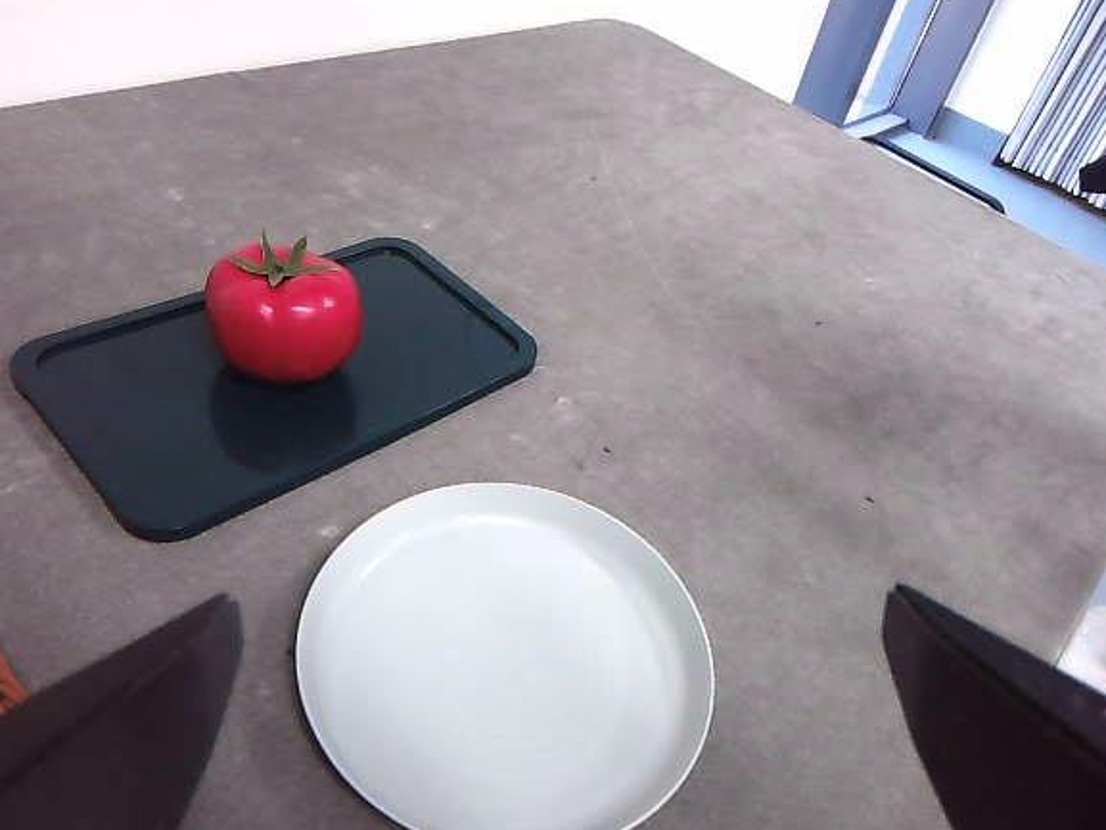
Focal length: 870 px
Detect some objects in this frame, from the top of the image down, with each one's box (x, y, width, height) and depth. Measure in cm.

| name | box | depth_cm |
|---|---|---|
| red tomato | [205, 236, 157, 147] | 46.5 |
| black tray | [12, 238, 525, 303] | 45.6 |

